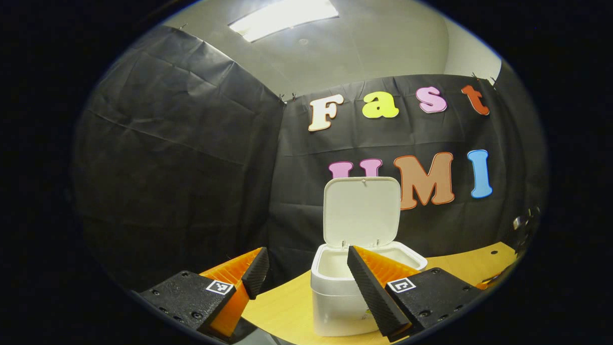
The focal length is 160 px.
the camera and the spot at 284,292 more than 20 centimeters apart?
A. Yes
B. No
A
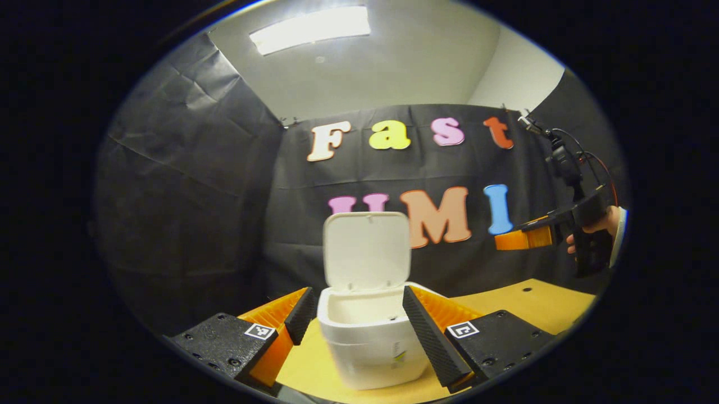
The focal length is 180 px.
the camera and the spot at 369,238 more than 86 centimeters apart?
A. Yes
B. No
B
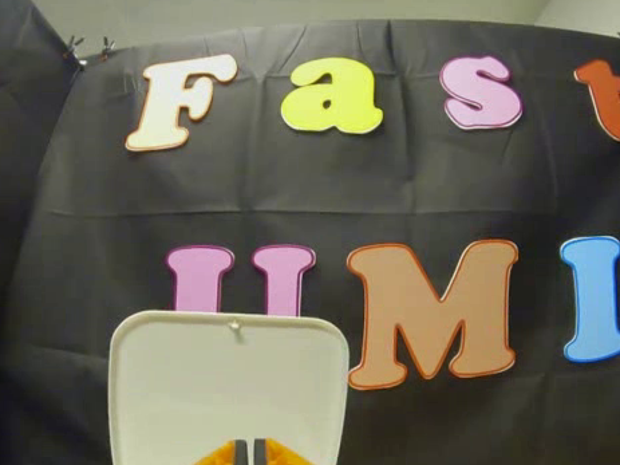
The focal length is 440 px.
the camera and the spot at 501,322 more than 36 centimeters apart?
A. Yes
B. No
A
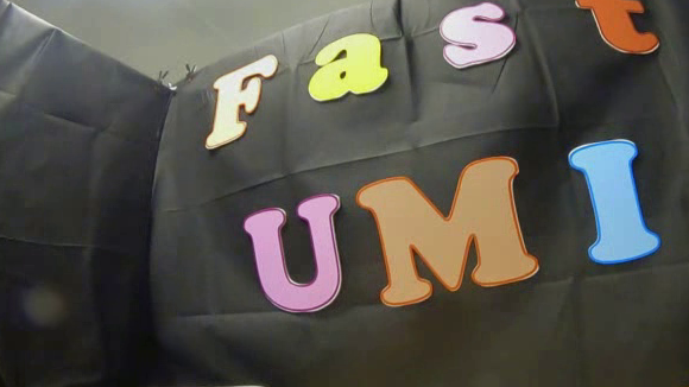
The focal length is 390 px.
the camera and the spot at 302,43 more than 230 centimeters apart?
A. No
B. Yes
A
